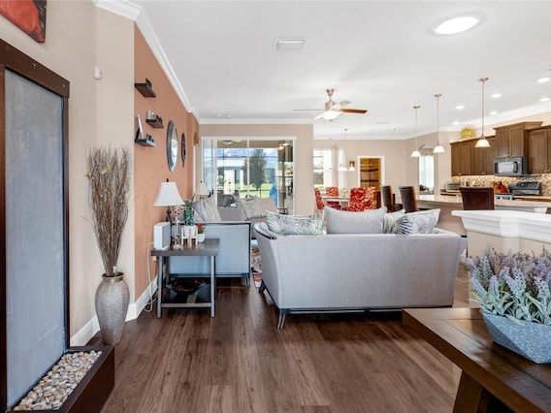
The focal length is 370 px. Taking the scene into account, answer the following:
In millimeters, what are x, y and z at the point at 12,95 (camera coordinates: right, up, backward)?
(-1158, 488, -1618)

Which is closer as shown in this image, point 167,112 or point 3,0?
point 3,0

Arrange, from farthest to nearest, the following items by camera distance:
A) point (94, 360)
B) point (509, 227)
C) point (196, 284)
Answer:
1. point (196, 284)
2. point (94, 360)
3. point (509, 227)

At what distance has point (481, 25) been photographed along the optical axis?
357 centimetres

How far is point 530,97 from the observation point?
651 centimetres

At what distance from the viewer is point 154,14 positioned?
10.8ft

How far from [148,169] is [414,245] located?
268 centimetres

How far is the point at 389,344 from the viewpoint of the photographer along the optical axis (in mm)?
2718

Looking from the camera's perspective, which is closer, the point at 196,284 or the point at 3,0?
the point at 3,0

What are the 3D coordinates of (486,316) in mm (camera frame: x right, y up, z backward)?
(553, -289, -957)

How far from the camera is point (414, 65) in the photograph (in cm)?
472

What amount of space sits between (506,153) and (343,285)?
6.63 m

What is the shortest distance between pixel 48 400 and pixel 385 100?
21.3 ft

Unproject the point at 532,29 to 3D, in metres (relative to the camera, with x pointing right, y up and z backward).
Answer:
(2.59, 1.79, -3.69)

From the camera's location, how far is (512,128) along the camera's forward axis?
7.58 meters

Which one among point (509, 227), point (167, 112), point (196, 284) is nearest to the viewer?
point (509, 227)

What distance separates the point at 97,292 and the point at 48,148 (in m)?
1.15

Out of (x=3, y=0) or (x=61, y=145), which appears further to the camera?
(x=61, y=145)

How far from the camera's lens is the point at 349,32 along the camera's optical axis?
3.72m

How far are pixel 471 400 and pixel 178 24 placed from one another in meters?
3.69

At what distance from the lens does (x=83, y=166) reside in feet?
8.82

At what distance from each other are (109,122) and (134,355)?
1820 mm

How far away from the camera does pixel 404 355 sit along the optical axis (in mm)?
2540
